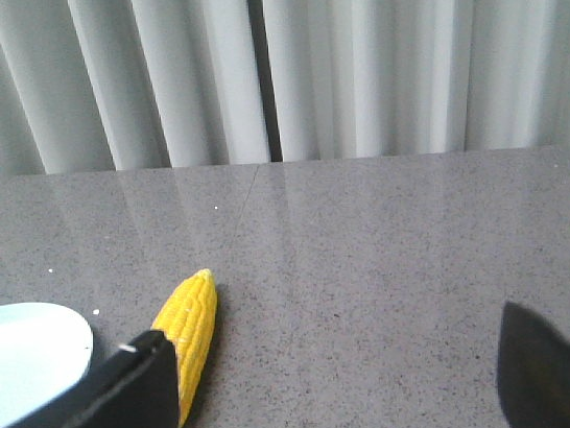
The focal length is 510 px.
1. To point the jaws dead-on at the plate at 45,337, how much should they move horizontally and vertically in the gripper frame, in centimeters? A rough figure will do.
left: 26 cm; down: 19 cm
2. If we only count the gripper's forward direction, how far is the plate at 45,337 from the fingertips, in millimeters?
297 mm
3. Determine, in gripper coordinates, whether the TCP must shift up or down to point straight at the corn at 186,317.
down
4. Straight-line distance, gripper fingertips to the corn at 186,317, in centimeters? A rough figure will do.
32 cm
